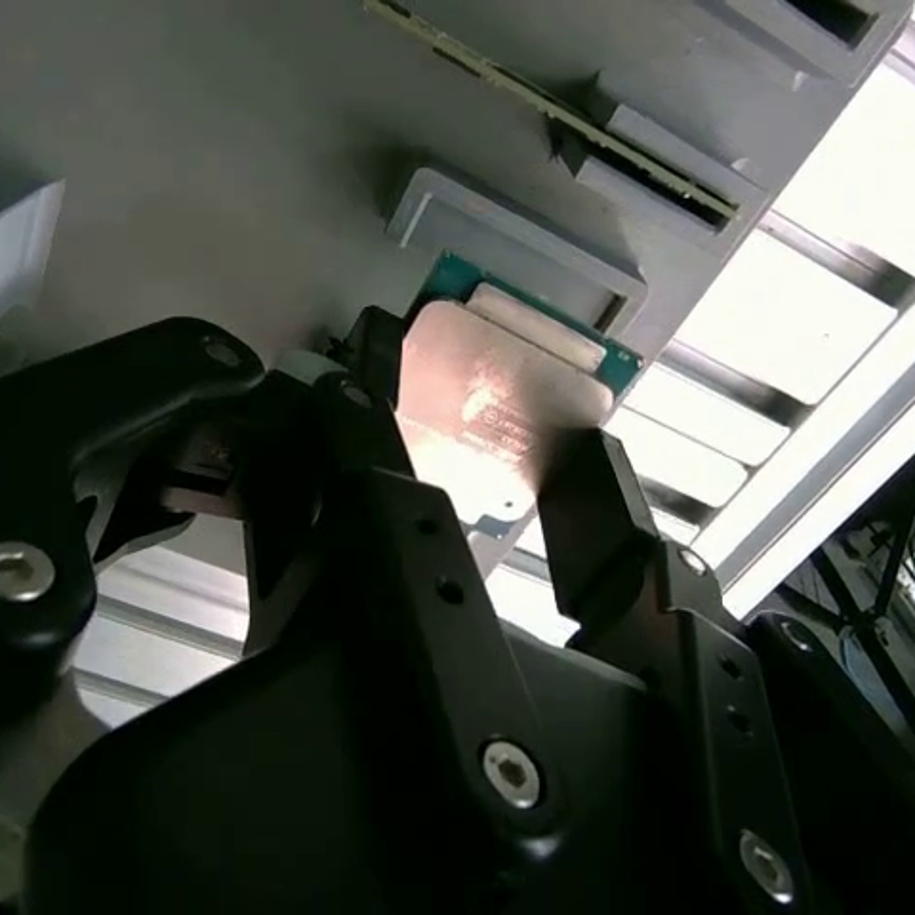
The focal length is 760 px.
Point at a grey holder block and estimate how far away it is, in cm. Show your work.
Pixel: (443, 214)
Opposite edges: (402, 198), (639, 303)
Size in pixels = √((639 − 402)² + (303 − 198)²) = 259 px
Physical size ≈ 5.7 cm
Depth = focal length × physical size ÷ size in pixels = 760 × 5.7 ÷ 259 = 16.7 cm
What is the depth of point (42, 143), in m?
0.160
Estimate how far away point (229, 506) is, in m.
0.108
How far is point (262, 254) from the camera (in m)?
0.174
